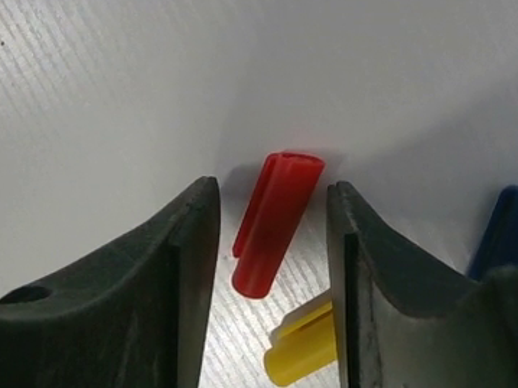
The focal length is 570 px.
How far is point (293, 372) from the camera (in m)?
0.156
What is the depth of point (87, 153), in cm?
15.6
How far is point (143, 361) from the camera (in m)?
0.083
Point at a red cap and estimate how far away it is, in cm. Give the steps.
Location: (289, 178)
Opposite edges: (239, 290), (299, 153)
Size in the image = √((299 − 239)² + (290 − 153)²) = 150 px
True size ≈ 4.1 cm
Depth = focal length × true size / size in the image = 570 × 4.1 / 150 = 15.6 cm
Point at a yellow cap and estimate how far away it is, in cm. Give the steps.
Location: (302, 351)
Opposite edges: (288, 315), (317, 370)
Size in the image = √((317 − 288)² + (370 − 315)²) = 62 px
True size ≈ 1.7 cm
Depth = focal length × true size / size in the image = 570 × 1.7 / 62 = 15.6 cm
